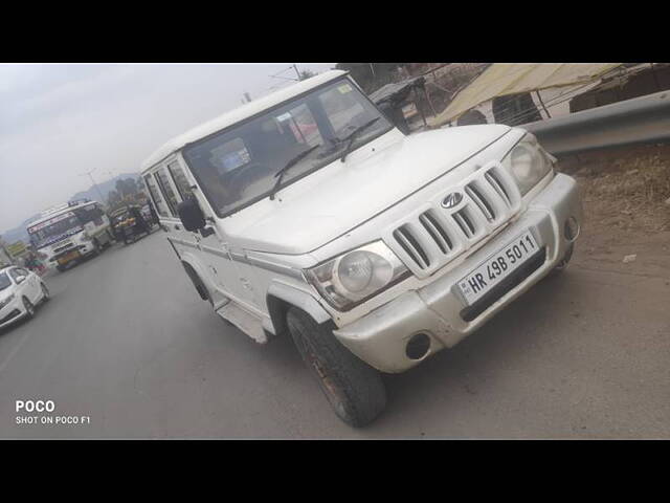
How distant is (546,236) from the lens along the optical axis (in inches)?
114

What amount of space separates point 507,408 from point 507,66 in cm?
688

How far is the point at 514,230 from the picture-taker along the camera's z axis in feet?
9.34

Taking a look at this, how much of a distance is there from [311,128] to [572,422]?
277 cm

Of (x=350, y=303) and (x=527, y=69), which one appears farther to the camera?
(x=527, y=69)

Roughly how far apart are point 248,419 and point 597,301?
105 inches

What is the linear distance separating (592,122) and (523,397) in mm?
3465

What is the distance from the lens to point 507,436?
2574mm

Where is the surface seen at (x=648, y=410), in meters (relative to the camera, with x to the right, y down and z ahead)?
(1.50, 0.76, 2.37)

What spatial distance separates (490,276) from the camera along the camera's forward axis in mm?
2725

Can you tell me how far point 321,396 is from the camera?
3.70 metres

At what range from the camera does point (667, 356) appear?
2.64 m

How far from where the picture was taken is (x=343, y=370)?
2840 mm

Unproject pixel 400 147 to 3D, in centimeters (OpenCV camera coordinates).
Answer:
(50, -79, 377)

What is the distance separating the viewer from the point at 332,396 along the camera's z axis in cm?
326

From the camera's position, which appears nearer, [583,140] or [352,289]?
[352,289]

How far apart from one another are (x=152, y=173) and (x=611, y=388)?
14.3ft

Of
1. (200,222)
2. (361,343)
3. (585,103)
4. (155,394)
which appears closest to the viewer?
(361,343)

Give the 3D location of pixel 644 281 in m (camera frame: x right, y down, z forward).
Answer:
(2.12, 0.20, 3.40)

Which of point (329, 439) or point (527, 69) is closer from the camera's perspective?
point (329, 439)

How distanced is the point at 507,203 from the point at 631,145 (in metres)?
2.61

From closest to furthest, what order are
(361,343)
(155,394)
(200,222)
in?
1. (361,343)
2. (200,222)
3. (155,394)

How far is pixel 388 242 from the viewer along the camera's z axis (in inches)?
102
